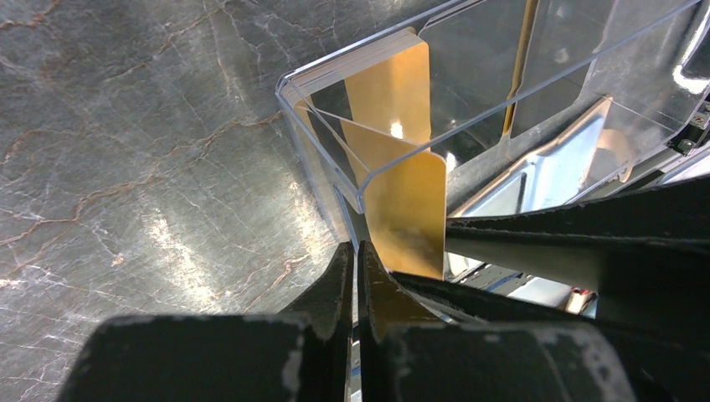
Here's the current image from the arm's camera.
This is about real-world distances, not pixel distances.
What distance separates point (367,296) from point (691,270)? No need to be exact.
8 cm
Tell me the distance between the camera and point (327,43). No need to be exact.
13 cm
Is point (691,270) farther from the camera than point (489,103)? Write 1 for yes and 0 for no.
0
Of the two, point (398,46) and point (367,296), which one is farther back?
point (398,46)
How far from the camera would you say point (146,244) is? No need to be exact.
14 cm
